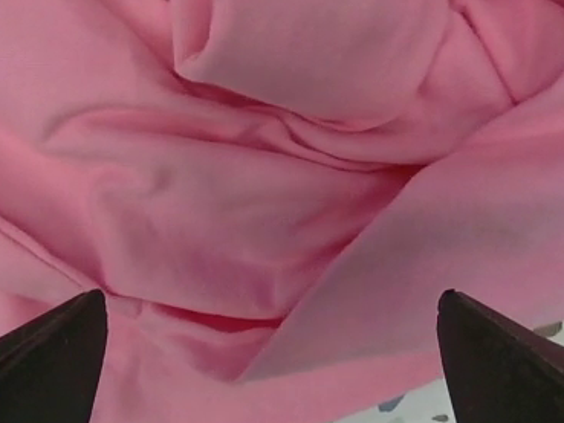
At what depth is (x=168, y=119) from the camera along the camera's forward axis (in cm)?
17.2

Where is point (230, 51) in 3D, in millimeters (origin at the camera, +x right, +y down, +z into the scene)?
(-12, -37, 139)

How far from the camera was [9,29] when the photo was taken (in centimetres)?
16.6

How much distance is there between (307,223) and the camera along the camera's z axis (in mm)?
186

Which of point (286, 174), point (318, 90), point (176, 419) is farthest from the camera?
point (176, 419)

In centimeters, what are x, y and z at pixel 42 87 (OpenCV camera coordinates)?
(-6.6, -3.4, 16.5)

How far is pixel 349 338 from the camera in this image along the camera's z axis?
0.178 meters

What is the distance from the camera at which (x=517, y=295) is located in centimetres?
19.1

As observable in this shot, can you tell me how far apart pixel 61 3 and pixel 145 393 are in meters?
0.142

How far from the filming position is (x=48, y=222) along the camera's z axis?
0.194m

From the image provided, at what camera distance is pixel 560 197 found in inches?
6.60

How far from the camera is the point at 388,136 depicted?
0.178 m

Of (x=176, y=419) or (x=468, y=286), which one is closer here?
(x=468, y=286)

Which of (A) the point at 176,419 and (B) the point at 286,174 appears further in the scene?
(A) the point at 176,419

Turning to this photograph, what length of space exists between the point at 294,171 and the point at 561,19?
0.289 feet

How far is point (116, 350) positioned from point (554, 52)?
0.566 ft

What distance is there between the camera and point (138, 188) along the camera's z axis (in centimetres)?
18.5

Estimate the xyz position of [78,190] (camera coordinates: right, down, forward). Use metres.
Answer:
(-0.066, -0.007, 0.194)

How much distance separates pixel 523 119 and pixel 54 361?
0.135 metres

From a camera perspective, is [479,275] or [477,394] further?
[479,275]

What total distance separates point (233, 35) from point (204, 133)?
4.5 centimetres

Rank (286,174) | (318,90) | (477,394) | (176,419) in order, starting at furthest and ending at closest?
(176,419) → (286,174) → (318,90) → (477,394)

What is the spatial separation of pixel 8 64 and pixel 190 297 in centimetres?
8.6
